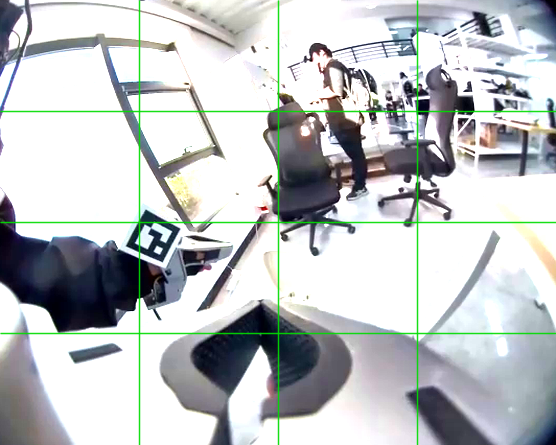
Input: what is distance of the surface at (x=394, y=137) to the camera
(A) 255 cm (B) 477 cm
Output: A
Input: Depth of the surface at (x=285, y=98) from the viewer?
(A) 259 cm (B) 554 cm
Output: A
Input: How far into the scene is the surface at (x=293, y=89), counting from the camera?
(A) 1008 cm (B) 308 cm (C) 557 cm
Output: C
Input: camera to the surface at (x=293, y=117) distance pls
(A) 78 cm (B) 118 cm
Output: B
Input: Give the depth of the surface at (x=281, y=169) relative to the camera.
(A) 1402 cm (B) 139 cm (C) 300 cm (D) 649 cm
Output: B
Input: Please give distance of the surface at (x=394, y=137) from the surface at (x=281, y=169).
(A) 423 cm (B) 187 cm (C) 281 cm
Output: C
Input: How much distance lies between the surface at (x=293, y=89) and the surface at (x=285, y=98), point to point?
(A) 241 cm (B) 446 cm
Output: B
